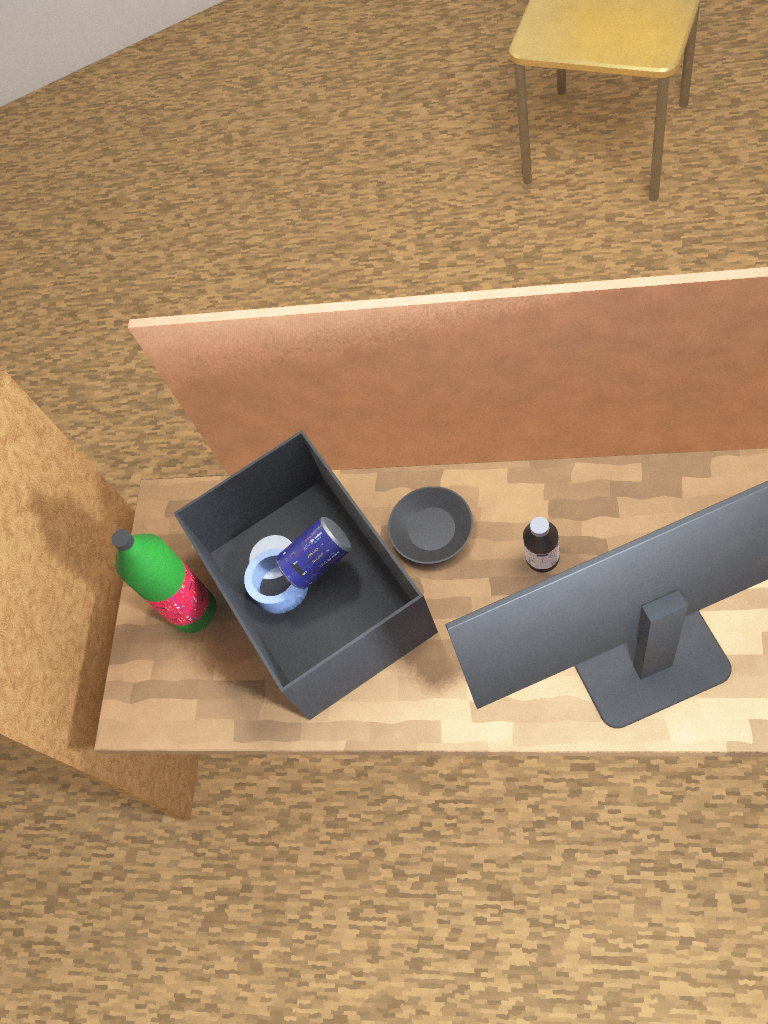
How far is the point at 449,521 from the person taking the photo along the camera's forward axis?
5.696ft

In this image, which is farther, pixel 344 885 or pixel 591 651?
pixel 344 885

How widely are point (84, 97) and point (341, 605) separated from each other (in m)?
2.65

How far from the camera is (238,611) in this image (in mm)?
1583

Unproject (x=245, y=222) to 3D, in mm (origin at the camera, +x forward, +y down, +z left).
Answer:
(3102, -918, 439)

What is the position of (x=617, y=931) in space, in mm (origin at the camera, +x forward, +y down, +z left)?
(2022, 868, -483)

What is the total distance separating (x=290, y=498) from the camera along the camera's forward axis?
180.9 centimetres

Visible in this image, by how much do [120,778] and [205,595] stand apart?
503 mm

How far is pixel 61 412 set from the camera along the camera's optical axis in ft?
9.51

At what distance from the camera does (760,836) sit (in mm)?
2052

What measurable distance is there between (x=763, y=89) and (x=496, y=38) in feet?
2.90

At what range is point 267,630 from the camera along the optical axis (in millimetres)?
1708

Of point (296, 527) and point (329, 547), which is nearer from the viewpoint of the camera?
point (329, 547)

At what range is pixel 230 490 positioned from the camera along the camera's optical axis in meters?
1.69

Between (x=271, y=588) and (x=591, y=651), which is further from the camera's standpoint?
(x=271, y=588)

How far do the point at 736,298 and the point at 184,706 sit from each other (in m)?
1.21

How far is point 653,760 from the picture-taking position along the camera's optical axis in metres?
2.16
